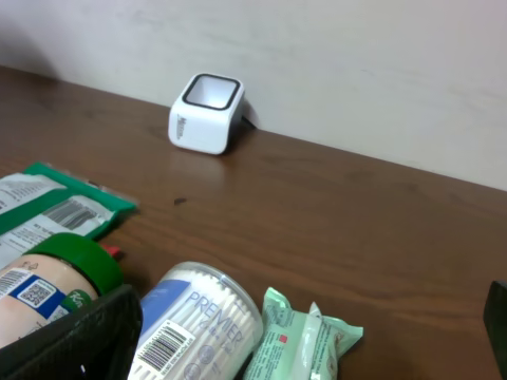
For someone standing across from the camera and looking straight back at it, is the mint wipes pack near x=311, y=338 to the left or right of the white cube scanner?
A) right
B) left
B) left
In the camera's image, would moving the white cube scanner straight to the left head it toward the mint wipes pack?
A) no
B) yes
A) no
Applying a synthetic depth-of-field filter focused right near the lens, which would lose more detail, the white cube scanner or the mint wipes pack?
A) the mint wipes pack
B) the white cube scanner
B) the white cube scanner
